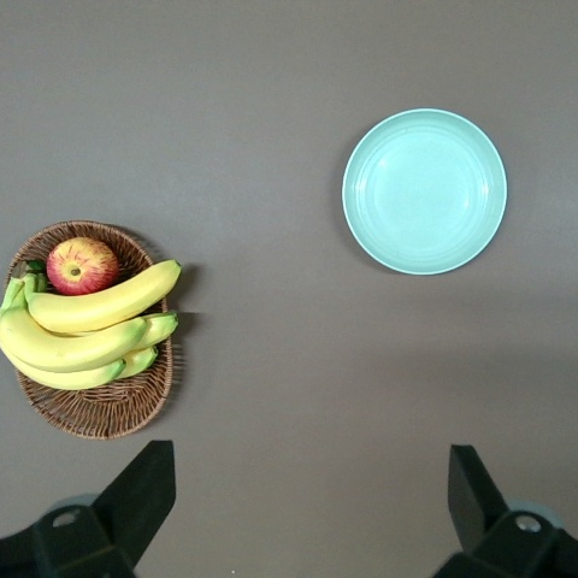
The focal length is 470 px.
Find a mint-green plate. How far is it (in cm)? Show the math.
Position in the image: (425, 180)
Edges: (424, 108), (424, 273)
Apparent size = 273 − 108 = 165 px
Physical size ≈ 19.8 cm
Depth = focal length × physical size / apparent size = 470 × 19.8 / 165 = 56.4 cm
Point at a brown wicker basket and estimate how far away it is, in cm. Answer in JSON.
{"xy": [114, 410], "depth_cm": 61.0}
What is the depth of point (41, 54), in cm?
57.4
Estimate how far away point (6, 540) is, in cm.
10.5
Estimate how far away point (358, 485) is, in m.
0.63
